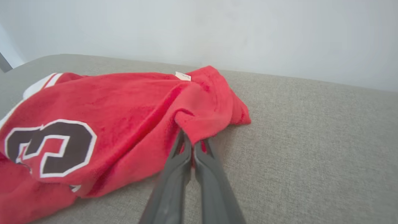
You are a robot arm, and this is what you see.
Q1. Judging from the image, how far is the garment at (117,101) from the surface at (100,135)?
A1. 4.0 centimeters

Q2. Judging from the image, how far is the surface at (3,61) from the surface at (152,26)?
A2. 93.7 centimeters

Q3. Judging from the image, how far is the surface at (94,218) from the surface at (114,121)?
A3. 8.4 centimeters

Q4. Judging from the image, how far is the surface at (254,13) from the surface at (49,213)?
A4. 46.0 centimeters

Q5. What distance is the surface at (100,135) from the camera at?
A5. 15.1 centimeters

Q6. What depth would a depth sensor at the camera report for the garment at (117,101)?
A6. 17.8 centimeters

